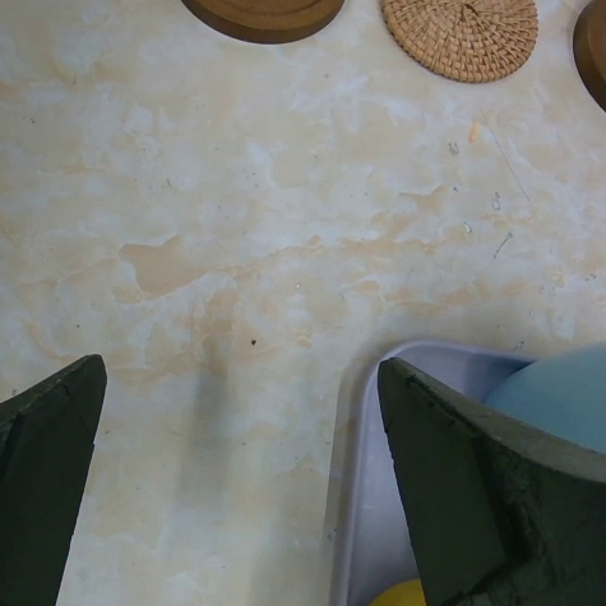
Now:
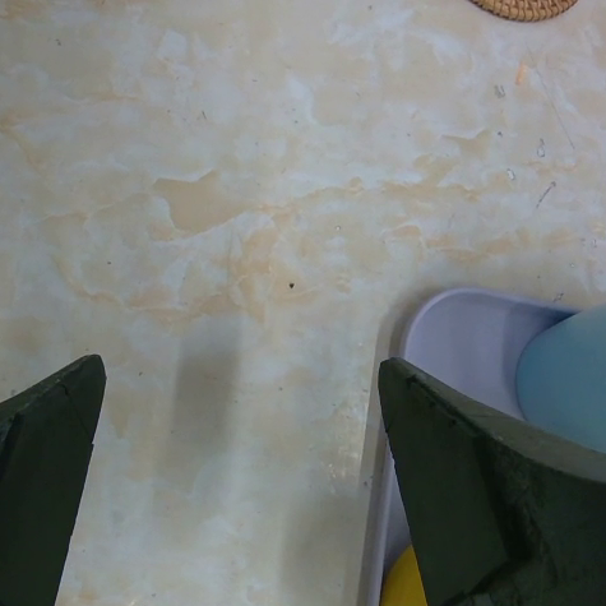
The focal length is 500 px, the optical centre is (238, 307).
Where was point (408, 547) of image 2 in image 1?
[376, 596]
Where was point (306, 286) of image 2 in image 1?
[268, 342]
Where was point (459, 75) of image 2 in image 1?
[414, 135]
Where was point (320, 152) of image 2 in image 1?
[280, 213]
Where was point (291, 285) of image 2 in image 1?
[253, 342]
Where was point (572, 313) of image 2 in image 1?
[532, 361]
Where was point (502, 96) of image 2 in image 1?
[456, 153]
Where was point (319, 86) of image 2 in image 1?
[278, 151]
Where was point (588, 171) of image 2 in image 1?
[544, 222]
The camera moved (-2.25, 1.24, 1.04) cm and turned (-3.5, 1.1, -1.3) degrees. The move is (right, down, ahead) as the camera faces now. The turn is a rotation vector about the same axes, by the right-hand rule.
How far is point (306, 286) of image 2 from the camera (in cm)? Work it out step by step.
In image 1: (268, 342)
Lens distortion: small
With the camera's turn undone = (268, 342) rotated by (3.5, -1.1, 1.3) degrees = (258, 312)
Shift in x = 258 - 306 = -48 px
Pixels from centre = 258 - 238 = 20 px
Depth = (focal length · move right - pixels from centre · move ahead) / shift = (500 · (-2.25) - 20 · 1.04) / (-48) = (-1125 - 20.8) / (-48) = -1145.8 / (-48) = 23.9 cm
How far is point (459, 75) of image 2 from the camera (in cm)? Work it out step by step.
In image 1: (414, 135)
Lens distortion: small
With the camera's turn undone = (414, 135) rotated by (3.5, -1.1, 1.3) degrees = (411, 105)
Shift in x = 411 - 459 = -48 px
Pixels from centre = 411 - 238 = 173 px
Depth = (focal length · move right - pixels from centre · move ahead) / shift = (500 · (-2.25) - 173 · 1.04) / (-48) = (-1125 - 179.92) / (-48) = -1304.92 / (-48) = 27.2 cm
